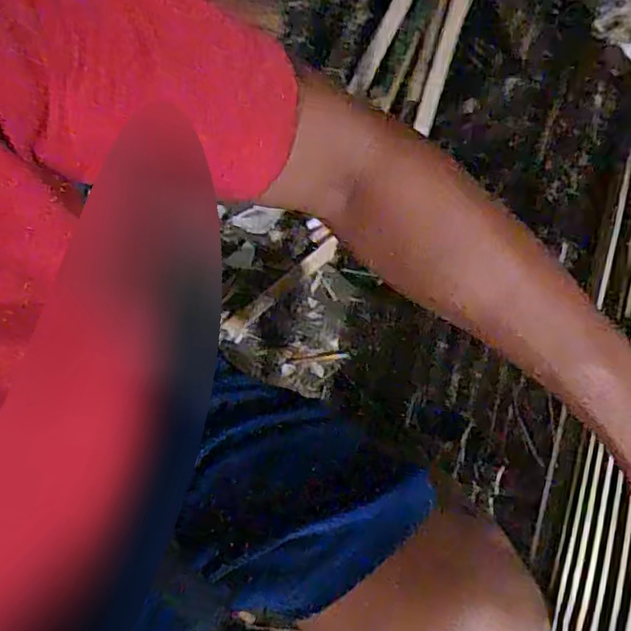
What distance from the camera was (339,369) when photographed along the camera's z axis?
814mm

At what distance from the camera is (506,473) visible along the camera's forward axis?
745mm

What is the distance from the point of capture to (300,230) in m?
0.865

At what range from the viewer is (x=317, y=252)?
2.793ft

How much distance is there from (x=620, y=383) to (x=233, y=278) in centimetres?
61.4

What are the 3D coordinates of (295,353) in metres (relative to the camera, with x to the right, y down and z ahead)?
(-0.028, 0.053, 0.821)

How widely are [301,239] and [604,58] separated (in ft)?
1.786

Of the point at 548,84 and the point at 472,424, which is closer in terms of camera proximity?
the point at 472,424

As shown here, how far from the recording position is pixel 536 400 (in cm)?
75.4

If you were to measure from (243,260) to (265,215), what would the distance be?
7.6 centimetres

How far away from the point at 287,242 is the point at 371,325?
0.578 feet

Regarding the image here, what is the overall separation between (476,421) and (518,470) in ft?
0.254

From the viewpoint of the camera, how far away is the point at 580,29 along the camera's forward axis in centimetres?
95.4

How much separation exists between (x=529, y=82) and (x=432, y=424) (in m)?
0.589

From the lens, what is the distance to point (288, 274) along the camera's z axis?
0.849 metres

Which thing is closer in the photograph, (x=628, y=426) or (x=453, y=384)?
(x=628, y=426)

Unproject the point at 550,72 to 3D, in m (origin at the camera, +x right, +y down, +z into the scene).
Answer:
(0.377, -0.390, 0.942)

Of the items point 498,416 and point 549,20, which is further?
point 549,20

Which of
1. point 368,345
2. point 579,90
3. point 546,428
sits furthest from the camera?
point 579,90

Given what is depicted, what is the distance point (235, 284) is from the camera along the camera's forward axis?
84.8 centimetres

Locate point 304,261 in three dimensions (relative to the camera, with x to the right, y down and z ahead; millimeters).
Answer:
(-16, -79, 850)

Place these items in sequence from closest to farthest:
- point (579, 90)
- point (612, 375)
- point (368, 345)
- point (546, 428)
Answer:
point (612, 375), point (546, 428), point (368, 345), point (579, 90)

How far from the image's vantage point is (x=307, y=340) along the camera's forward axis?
82.4cm
